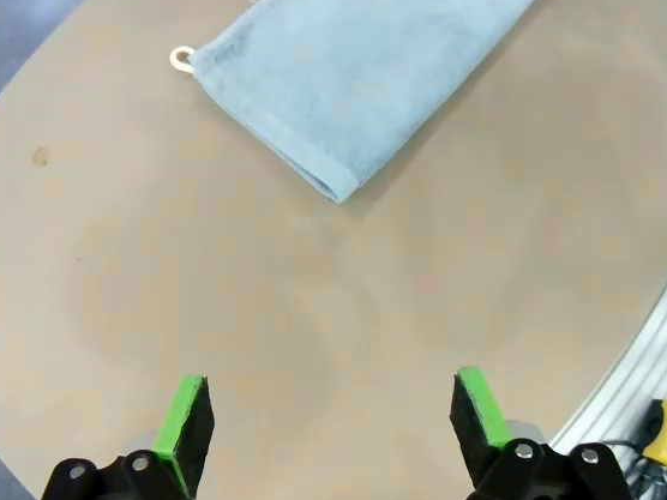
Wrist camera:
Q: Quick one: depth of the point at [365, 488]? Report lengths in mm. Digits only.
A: 312
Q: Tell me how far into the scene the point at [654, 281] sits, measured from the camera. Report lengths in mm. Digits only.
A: 328
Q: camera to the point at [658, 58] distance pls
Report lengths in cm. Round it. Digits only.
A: 34
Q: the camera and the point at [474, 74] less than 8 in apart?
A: no
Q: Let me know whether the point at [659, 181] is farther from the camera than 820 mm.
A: no
